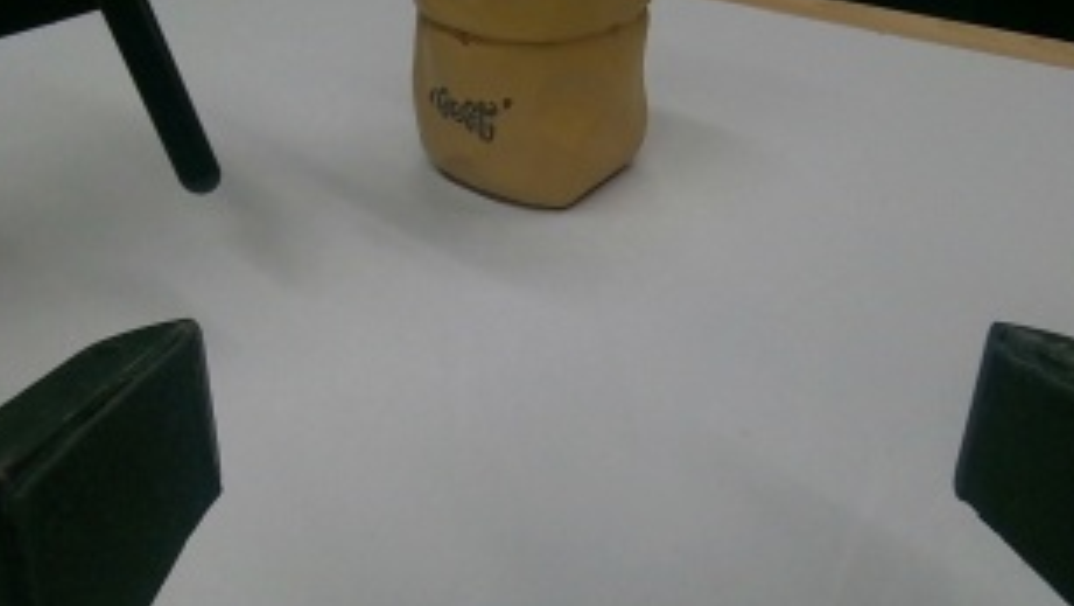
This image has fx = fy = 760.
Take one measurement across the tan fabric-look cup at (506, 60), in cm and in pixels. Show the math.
True size ≈ 7.6 cm
Opposite edges: (414, 58), (641, 64)
Size in the image = sqrt((641 - 414)^2 + (64 - 58)^2) = 227 px
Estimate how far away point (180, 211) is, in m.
0.276
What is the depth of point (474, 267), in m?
0.239
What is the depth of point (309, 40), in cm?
40.6
